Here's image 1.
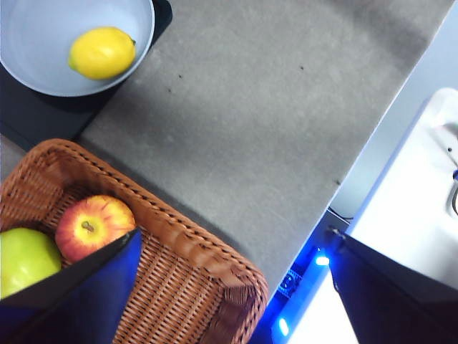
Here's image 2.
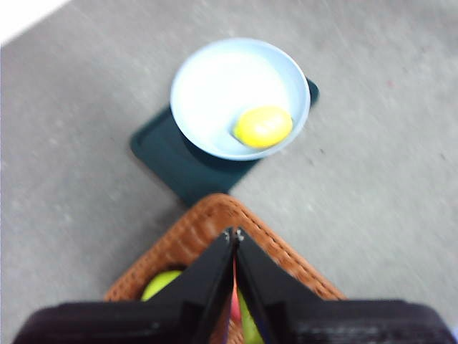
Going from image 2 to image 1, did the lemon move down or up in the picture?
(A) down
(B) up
B
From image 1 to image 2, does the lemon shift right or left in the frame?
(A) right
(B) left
A
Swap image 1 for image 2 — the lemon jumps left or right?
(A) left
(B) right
B
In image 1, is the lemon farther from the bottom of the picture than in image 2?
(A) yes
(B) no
A
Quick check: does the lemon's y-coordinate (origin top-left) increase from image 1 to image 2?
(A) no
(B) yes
B
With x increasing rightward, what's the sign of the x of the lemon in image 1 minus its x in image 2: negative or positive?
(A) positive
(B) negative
B
